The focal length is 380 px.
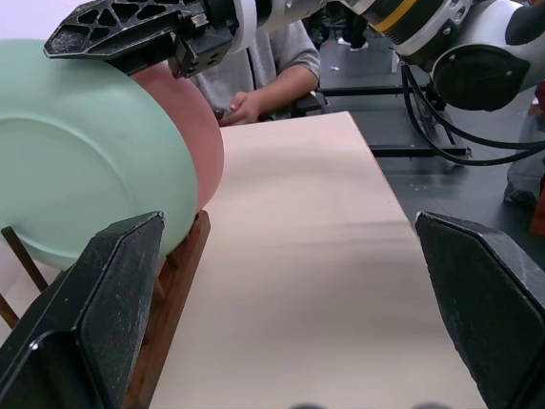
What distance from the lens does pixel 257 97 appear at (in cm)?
93.8

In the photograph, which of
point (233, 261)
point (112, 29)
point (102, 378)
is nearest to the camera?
point (102, 378)

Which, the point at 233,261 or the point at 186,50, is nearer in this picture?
the point at 186,50

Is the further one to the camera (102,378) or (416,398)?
(416,398)

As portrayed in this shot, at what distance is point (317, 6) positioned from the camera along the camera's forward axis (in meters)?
0.252

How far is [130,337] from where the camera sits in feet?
0.247

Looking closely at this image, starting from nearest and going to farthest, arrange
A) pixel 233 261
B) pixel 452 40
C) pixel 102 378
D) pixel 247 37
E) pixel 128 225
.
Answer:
pixel 102 378, pixel 128 225, pixel 247 37, pixel 452 40, pixel 233 261

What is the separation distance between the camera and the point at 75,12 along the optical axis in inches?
7.06

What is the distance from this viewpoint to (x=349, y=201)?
42.0 cm

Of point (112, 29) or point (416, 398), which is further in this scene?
point (416, 398)

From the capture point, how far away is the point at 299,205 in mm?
426

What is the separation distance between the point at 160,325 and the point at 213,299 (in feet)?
0.165

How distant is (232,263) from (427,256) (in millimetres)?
270

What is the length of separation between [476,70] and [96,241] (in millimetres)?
286

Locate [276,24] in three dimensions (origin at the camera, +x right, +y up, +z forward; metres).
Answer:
(0.003, 0.116, 0.241)

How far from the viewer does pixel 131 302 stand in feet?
0.251

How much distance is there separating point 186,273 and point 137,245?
264mm

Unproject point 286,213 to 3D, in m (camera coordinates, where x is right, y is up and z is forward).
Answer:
(0.015, -0.010, 0.416)

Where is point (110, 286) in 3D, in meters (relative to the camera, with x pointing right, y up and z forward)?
(-0.030, -0.015, 0.067)

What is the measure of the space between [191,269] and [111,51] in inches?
8.42

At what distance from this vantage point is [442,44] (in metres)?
0.285

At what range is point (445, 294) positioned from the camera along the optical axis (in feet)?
0.293

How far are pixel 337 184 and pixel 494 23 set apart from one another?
228mm
